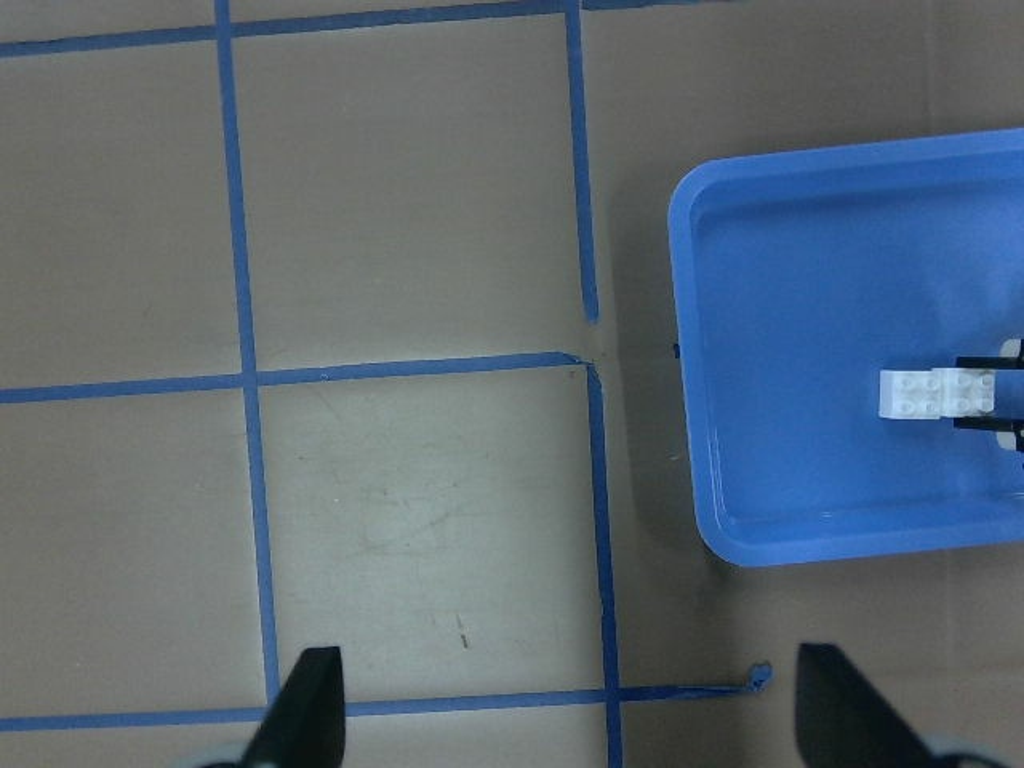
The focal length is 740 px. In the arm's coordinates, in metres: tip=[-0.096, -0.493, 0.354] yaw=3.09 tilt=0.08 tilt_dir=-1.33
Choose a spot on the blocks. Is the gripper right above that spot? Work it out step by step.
Blocks: pixel (936, 391)
Spot straight below the gripper: (547, 454)
Error right in the image ~ 0.258 m
Error up in the image ~ 0.042 m
Image right, in the arm's axes = (cos(yaw), sin(yaw)) = (cos(3.09), sin(3.09)) = (-0.999, 0.052)
Image up, in the arm's axes = (-sin(yaw), cos(yaw)) = (-0.052, -0.999)
Move = error right * image right + error up * image up = 0.258 * (-0.999, 0.052) + 0.042 * (-0.052, -0.999) = (-0.260, -0.029) m
Target = tip + move = (-0.096, -0.493) + (-0.260, -0.029) = (-0.356, -0.522) m
Length of the move = sqrt((-0.260)**2 + (-0.029)**2) = 0.262 m
Lined up (within 0.02 m)? 0.262 >= 0.02, so no
